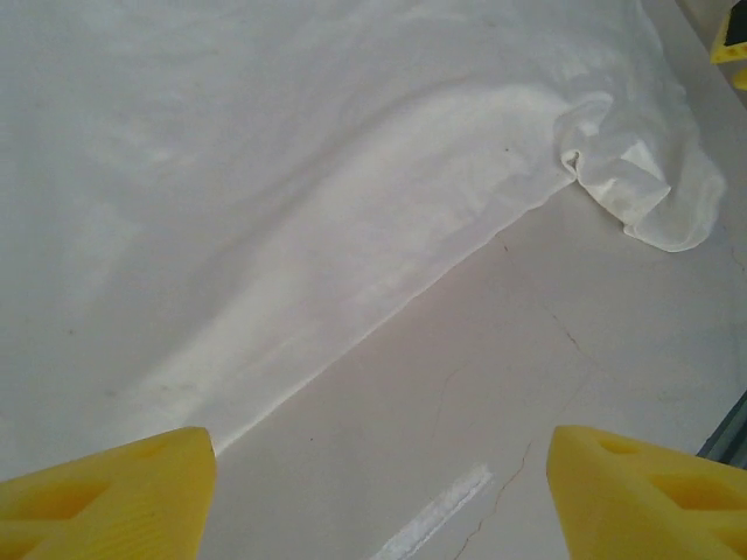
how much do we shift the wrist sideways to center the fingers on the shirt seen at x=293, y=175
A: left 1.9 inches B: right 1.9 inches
A

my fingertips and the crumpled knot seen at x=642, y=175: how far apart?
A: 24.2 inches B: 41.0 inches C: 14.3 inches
C

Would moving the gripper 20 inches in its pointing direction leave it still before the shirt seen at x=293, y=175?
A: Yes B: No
B

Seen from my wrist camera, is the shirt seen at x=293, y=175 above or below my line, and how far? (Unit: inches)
Up 0.5 inches.

